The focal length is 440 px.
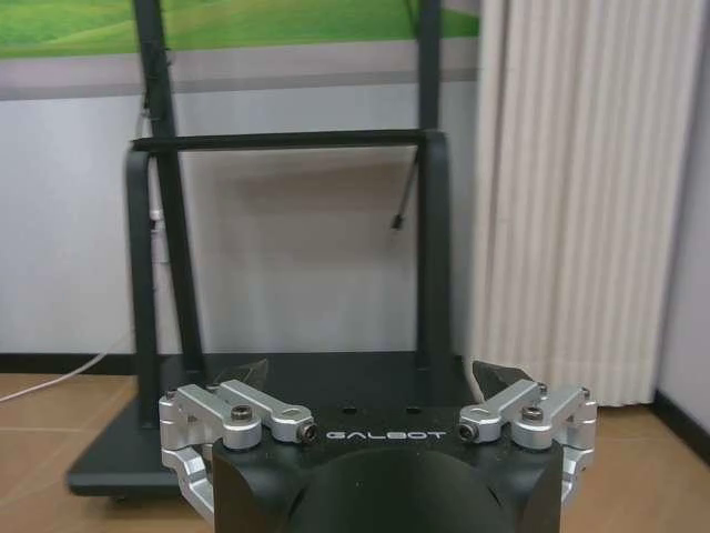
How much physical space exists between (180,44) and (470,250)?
30.07 inches

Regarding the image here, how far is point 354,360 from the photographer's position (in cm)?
100.4

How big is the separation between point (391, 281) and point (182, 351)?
0.50 m

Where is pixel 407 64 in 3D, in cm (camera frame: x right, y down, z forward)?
(12.1, -43.0, 89.4)

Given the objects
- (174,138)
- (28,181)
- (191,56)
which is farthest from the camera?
(28,181)

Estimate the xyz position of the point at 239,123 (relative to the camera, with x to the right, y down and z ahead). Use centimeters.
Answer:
(-24.2, -32.6, 95.0)

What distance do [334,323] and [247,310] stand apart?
21.5 cm

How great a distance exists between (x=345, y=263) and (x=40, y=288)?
778mm

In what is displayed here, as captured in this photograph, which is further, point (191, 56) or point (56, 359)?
point (56, 359)

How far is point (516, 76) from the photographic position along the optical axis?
0.76m

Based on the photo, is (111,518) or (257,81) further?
(257,81)

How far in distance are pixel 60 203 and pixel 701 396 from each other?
1409 millimetres

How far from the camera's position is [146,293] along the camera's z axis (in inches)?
29.50

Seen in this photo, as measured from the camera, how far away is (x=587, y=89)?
75.5 cm

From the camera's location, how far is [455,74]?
890 mm

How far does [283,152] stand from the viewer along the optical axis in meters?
0.95

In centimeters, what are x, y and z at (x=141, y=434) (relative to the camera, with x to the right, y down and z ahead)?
(-36.4, 28.5, 75.5)

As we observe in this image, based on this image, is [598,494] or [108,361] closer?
[598,494]

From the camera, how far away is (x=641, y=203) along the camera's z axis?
795 millimetres

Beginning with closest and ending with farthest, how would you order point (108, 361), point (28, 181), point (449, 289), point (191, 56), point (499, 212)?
point (449, 289) → point (499, 212) → point (191, 56) → point (28, 181) → point (108, 361)

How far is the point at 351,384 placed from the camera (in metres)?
0.91

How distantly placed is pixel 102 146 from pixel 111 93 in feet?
0.38

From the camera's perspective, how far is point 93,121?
96.5cm
